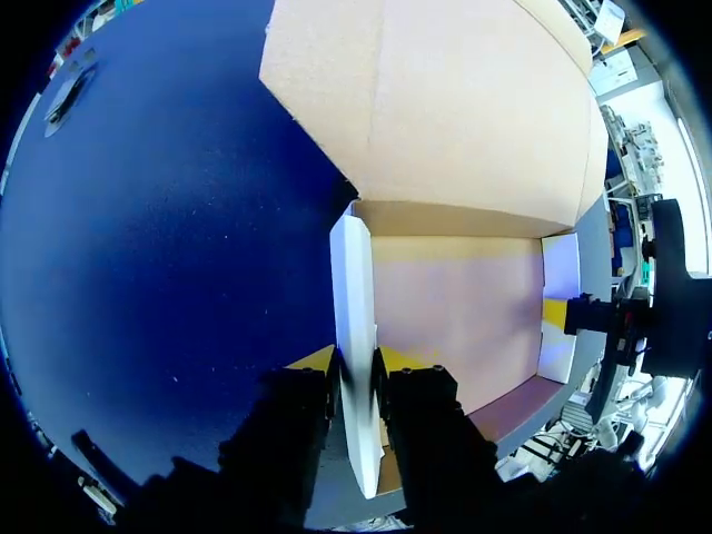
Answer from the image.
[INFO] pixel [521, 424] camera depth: 11.0 cm.
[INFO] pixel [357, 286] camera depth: 8.7 cm.
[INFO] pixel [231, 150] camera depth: 10.2 cm.
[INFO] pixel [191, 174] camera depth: 9.5 cm.
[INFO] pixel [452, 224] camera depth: 11.2 cm.
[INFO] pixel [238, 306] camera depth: 10.0 cm.
